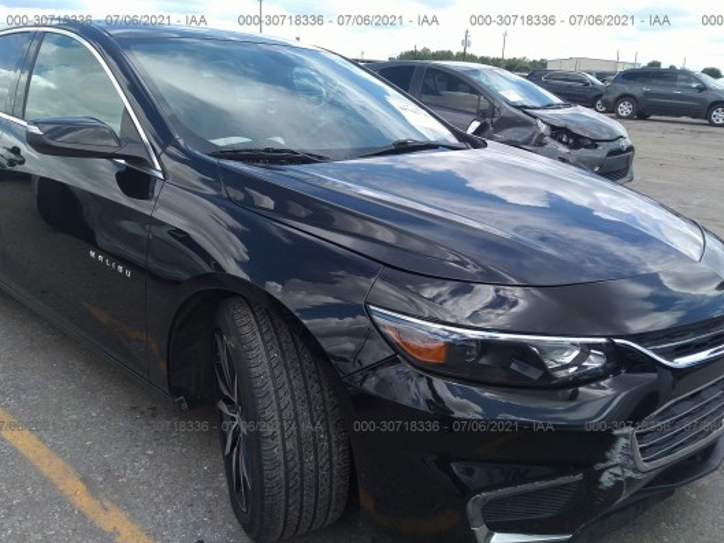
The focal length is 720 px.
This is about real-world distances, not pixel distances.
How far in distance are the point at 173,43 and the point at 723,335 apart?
237cm

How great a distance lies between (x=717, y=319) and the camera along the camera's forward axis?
2.08 metres

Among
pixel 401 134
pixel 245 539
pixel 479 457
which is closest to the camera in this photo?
pixel 479 457

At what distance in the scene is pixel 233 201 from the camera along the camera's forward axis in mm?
2269

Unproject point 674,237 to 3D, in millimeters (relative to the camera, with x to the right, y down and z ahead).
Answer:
(1040, -115, 2432)

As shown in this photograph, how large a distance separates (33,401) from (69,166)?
42.6 inches

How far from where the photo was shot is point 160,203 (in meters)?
2.45

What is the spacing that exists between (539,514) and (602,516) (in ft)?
0.70

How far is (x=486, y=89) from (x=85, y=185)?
6342 mm

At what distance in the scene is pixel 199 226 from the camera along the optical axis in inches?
90.4

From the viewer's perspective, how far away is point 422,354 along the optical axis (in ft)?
5.94

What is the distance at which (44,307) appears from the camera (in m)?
3.24

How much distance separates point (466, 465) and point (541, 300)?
459 millimetres

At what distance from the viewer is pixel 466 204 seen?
2.33 meters

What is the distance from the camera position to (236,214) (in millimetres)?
2235

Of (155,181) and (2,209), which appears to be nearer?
(155,181)

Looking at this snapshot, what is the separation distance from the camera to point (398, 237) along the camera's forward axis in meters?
2.00

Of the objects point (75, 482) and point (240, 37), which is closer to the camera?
point (75, 482)

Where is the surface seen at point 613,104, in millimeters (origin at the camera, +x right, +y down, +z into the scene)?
(7884, -5234, 22737)

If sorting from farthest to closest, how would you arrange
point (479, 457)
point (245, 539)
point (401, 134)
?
point (401, 134), point (245, 539), point (479, 457)

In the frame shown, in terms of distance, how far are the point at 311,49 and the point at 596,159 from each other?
503 cm

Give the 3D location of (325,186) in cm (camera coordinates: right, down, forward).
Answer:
(-12, -27, 229)

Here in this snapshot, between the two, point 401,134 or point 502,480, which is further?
point 401,134
